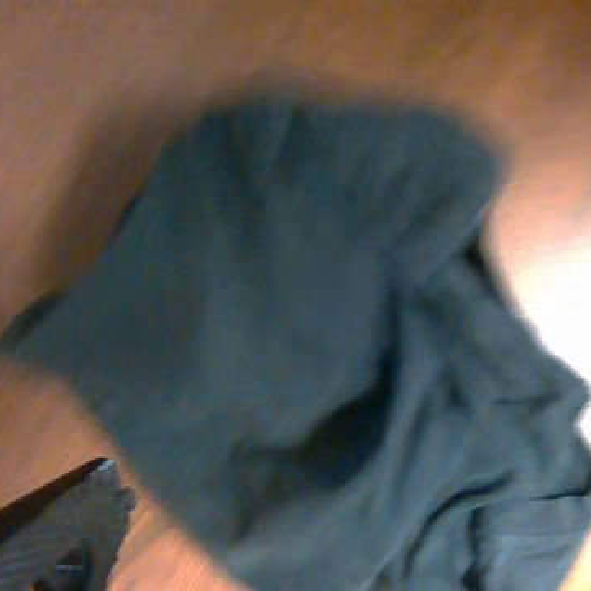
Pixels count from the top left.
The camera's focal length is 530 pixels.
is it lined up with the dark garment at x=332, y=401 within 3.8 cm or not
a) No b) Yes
a) No
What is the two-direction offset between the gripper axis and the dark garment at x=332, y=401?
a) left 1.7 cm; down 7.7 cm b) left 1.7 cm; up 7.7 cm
a) left 1.7 cm; down 7.7 cm
